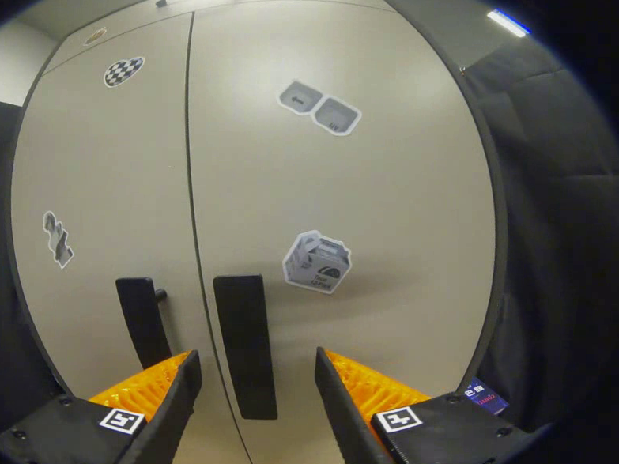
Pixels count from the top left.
Input: How far does the surface at (159,94) sit from the surface at (373,73)? Use a full sentence.
Output: The surface at (373,73) and the surface at (159,94) sit about 0.184 m from each other.
Input: Quick one: depth of the surface at (373,73)? Use a full sentence.
Output: From where the picture was taken, the surface at (373,73) is about 0.175 m away.
Input: Tell me how far into the scene the surface at (352,198) sits, measured from the camera. Use a full sentence.
Output: Along the camera's viewing axis, the surface at (352,198) is 0.179 m out.
Input: How far away from the viewer does the surface at (425,131) sit? Use a full sentence.
Output: The surface at (425,131) has a depth from the camera of 0.181 m.
Input: depth from camera for the surface at (158,118)
Use a full sentence.
Output: The image puts the surface at (158,118) at a depth of 0.161 m.
Input: Tell me the distance between the surface at (352,198) and the surface at (295,144). Use a full sentence.
Output: The distance of the surface at (352,198) from the surface at (295,144) is about 0.060 m.
